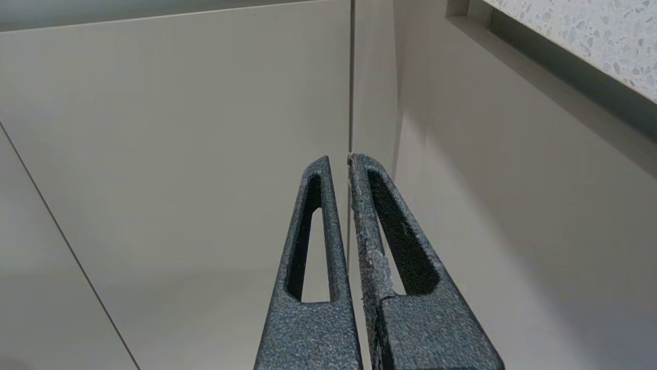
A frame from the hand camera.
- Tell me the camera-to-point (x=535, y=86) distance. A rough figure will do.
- about 0.24 m
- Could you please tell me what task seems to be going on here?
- The gripper is pointed toward pale, cabinet-like panels, but it's not clear what task, if any, is under way.
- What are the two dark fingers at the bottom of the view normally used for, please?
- Gripping and holding objects
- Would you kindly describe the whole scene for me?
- Two dark, speckled gripper fingers with elongated openings point up from the bottom of the view. Behind them are plain, pale panels separated by thin seams, which look like cabinet fronts. A white speckled surface, resembling a countertop, juts in at the upper right.
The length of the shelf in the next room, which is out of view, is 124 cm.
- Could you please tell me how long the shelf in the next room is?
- 124 cm
